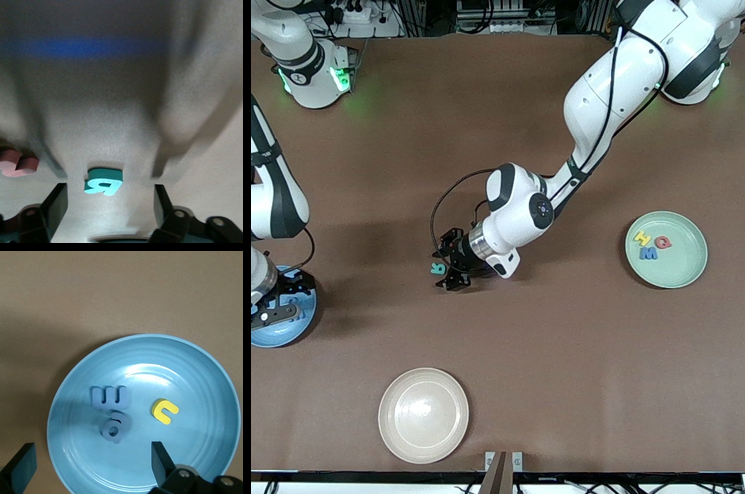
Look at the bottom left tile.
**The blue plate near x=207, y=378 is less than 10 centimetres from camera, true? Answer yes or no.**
No

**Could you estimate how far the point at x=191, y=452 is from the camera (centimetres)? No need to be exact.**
23 centimetres

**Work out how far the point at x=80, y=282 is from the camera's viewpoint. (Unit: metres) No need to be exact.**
0.19 metres

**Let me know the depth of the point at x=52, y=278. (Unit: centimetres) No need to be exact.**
18 centimetres

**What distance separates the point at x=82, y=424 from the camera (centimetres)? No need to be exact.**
20 centimetres

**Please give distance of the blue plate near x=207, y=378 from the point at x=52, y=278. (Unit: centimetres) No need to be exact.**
19 centimetres

